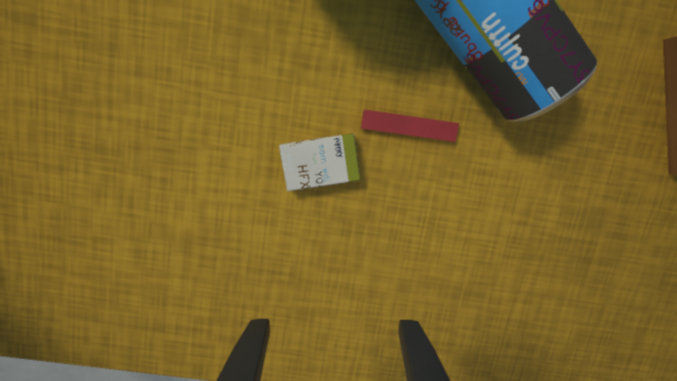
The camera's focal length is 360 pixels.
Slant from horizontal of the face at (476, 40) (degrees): 55
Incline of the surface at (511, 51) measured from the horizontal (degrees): 32
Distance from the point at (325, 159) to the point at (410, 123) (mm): 75
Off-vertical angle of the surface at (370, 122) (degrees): 90
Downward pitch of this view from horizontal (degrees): 79
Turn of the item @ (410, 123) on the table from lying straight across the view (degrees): 8
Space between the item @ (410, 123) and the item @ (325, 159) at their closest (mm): 8
